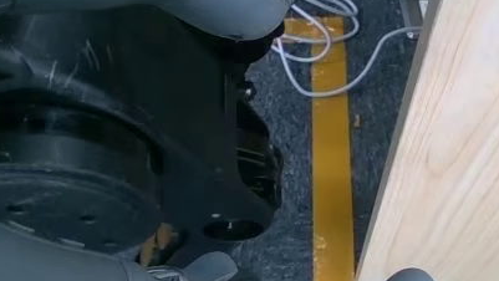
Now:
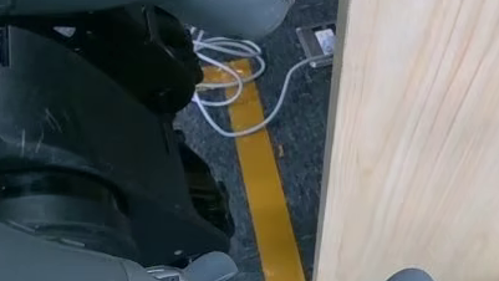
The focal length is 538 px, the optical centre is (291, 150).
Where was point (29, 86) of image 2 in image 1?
[72, 12]
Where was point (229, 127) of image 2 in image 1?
[309, 86]
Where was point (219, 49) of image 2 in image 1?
[314, 2]
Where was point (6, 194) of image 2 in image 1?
[27, 127]
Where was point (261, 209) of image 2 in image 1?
[324, 178]
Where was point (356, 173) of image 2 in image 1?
[423, 173]
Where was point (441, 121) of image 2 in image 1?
out of view
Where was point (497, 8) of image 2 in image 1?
out of view
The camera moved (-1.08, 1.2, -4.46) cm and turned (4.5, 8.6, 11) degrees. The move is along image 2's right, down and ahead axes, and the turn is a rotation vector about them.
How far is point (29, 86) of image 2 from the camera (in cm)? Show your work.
Same point in image 1: (72, 12)
Lens distortion: small
Corrected for the turn = (72, 12) rotated by (-4.5, -8.6, -11) degrees = (-45, 102)
Parallax in x = -45 - 29 = -74 px
Pixels from centre = -45 - 291 = -336 px
Depth = (focal length * move right - pixels from centre * move ahead) / parallax = (538 * (-1.08) - (-336) * (-4.46)) / (-74) = (-581.04 - 1498.56) / (-74) = -2079.6 / (-74) = 28.1 cm
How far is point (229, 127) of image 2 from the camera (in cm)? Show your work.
Same point in image 1: (309, 86)
Lens distortion: small
Corrected for the turn = (309, 86) rotated by (-4.5, -8.6, -11) degrees = (220, 134)
Parallax in x = 220 - 229 = -9 px, too small to triangulate
Depth by eye ≈ 94.0 cm
